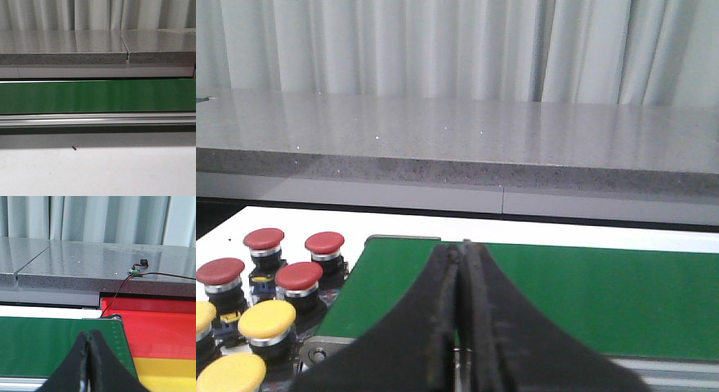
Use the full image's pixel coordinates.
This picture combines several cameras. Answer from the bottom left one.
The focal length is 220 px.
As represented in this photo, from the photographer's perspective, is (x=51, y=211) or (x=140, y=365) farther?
(x=51, y=211)

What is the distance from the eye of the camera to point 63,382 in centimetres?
7.1

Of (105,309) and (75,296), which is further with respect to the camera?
(75,296)

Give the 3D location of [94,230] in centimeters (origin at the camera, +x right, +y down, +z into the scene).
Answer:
(-1.9, -35.5, 122.6)

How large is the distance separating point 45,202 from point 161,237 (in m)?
0.66

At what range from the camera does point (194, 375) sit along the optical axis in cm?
38.5

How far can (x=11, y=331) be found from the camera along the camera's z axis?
0.36 metres

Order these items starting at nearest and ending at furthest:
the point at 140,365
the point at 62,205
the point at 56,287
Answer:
the point at 140,365
the point at 56,287
the point at 62,205

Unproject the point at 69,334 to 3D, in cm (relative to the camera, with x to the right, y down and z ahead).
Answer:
(-4.8, 6.7, 36.3)

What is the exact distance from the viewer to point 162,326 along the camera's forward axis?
54.7 centimetres

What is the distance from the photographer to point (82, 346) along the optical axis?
0.10m

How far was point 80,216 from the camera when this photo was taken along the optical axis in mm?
1214

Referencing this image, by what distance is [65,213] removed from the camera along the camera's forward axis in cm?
114.7

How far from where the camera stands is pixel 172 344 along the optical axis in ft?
1.57

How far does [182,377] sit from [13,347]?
0.28 m

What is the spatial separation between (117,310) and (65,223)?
74.1 cm

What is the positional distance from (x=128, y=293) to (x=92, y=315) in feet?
0.38
